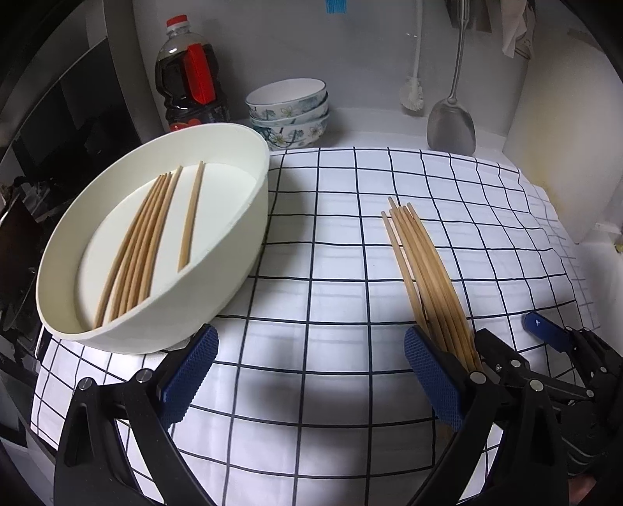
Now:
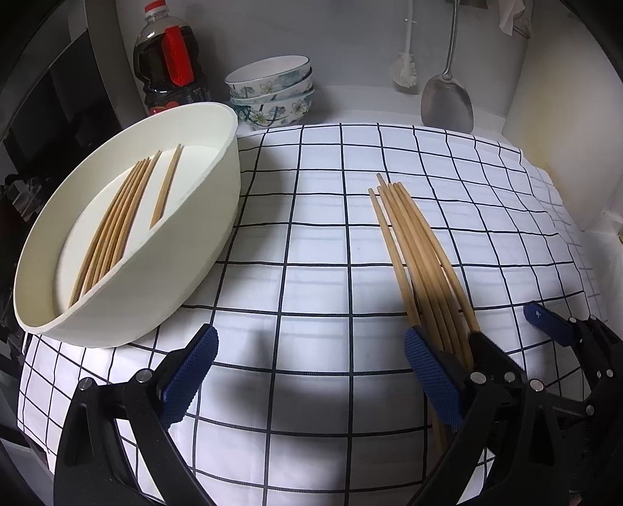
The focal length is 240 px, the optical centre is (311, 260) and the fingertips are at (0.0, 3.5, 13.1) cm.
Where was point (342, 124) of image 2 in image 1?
[355, 148]
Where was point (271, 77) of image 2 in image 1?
[291, 102]
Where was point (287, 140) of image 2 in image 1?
[305, 162]
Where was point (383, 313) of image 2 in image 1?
[396, 321]
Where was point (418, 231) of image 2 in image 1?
[426, 250]
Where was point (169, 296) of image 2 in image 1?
[210, 307]
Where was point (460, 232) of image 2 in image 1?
[462, 250]
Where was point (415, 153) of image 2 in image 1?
[422, 176]
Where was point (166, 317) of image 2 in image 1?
[201, 325]
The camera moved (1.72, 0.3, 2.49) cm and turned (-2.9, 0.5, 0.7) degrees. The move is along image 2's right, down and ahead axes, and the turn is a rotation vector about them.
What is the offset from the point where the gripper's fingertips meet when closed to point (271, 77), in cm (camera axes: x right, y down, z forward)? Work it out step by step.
Same point in image 1: (291, 102)
Lens distortion: too large to triangulate
Estimated depth: about 21.0 cm
Right of the camera: about -4.6 cm
Down from the camera: about -20.7 cm
From the fingertips = (right, down, depth) - fingertips = (-4.6, -20.7, 21.0) - (0.0, 3.5, 13.1) = (-4.6, -24.2, 7.9) cm
Between the fingers? no
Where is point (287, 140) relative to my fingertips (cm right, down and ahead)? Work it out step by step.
Same point in image 1: (305, 162)
Lens distortion: too large to triangulate
Estimated depth: about 25.6 cm
Right of the camera: about -2.9 cm
Down from the camera: about -14.1 cm
From the fingertips = (right, down, depth) - fingertips = (-2.9, -14.1, 25.6) - (0.0, 3.5, 13.1) = (-2.9, -17.6, 12.5) cm
Between the fingers? no
